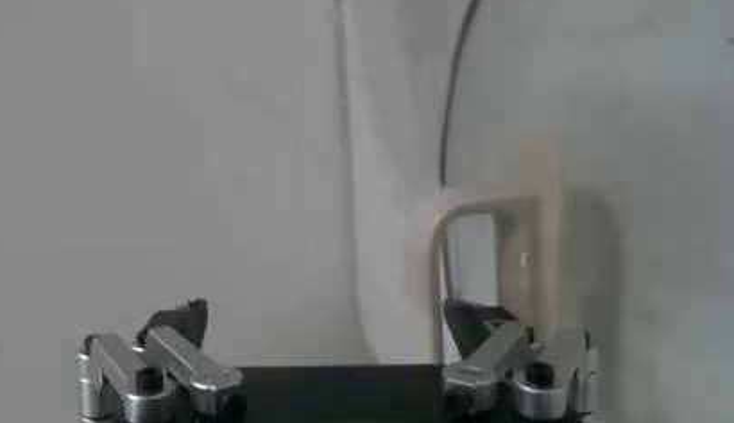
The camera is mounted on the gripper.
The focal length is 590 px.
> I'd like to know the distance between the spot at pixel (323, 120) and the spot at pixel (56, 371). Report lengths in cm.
Looks like 39.0 cm.
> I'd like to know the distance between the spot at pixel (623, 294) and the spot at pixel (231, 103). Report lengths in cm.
Looks like 44.4 cm.
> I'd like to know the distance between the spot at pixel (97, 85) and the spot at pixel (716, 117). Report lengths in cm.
Looks like 51.9 cm.
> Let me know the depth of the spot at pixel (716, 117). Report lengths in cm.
Roughly 16.5 cm from the viewpoint.
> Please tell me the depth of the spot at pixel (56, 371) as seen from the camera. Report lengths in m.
About 0.603 m.
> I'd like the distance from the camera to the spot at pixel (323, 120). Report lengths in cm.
About 60.1 cm.
